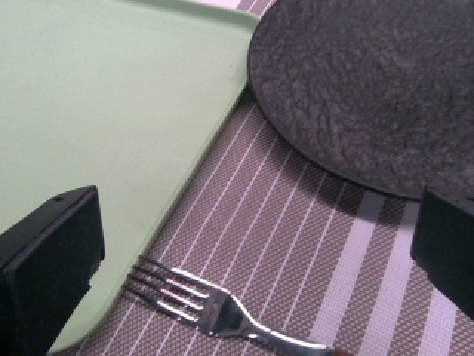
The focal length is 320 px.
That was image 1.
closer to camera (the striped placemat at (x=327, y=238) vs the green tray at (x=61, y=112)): the striped placemat
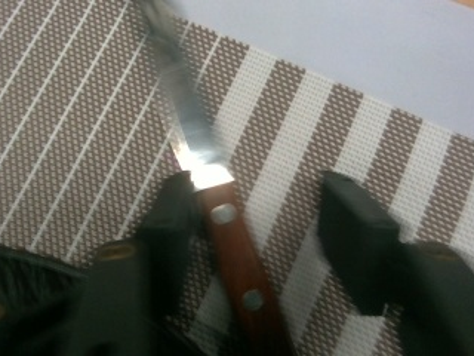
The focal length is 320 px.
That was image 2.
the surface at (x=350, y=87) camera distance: 11.9 cm
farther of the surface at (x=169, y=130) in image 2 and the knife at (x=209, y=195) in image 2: the surface at (x=169, y=130) in image 2
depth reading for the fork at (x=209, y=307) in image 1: 16.8 cm
